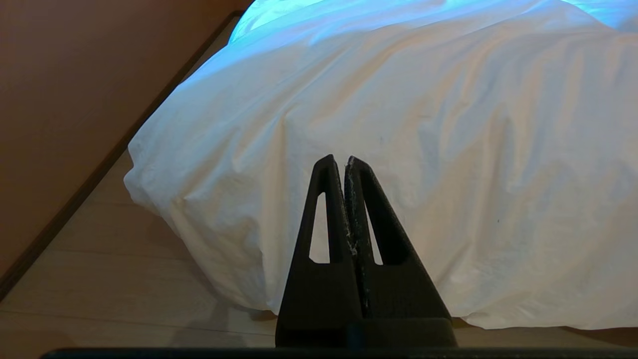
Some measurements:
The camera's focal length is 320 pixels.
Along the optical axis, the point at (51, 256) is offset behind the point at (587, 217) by 58.8cm.
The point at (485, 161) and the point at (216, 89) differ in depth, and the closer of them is the point at (485, 161).
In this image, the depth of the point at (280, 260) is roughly 50.3cm.
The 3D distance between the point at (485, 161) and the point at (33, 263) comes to 128.1cm.
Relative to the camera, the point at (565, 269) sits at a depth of 44.4cm.
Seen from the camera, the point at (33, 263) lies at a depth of 98.9cm.
